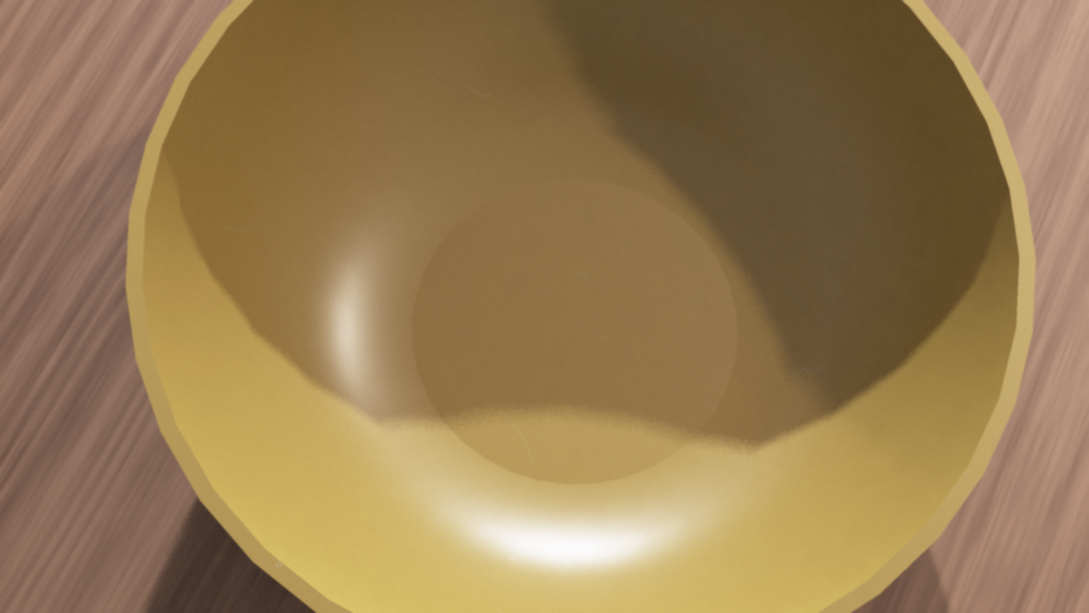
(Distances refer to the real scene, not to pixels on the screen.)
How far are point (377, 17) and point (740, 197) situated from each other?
0.282ft

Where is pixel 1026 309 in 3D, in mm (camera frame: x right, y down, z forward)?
(88, 1, 330)

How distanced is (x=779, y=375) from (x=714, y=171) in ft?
0.157

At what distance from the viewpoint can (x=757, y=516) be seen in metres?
0.355

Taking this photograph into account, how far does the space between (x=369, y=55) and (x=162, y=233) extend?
0.210ft

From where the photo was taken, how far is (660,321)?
14.93 inches

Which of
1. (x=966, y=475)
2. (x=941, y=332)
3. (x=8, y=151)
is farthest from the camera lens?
(x=8, y=151)

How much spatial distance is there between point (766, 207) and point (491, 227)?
0.193 feet

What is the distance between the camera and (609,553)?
0.356m

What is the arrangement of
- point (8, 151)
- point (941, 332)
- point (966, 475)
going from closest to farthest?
point (966, 475) → point (941, 332) → point (8, 151)

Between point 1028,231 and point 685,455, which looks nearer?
point 1028,231

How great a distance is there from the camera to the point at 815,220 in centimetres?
37.9

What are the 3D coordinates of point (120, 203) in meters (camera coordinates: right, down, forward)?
(-0.092, -0.022, 0.392)

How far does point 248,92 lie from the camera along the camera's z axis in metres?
0.360

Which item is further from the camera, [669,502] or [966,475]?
[669,502]

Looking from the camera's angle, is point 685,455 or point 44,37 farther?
point 44,37

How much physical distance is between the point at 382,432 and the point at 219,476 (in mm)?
51

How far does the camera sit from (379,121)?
383mm

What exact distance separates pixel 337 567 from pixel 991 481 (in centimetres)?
13.7

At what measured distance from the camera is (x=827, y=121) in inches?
14.84

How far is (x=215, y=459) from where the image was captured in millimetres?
327

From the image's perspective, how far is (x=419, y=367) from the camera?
1.230 feet

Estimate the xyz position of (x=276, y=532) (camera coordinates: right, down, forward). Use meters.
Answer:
(-0.048, 0.041, 0.326)
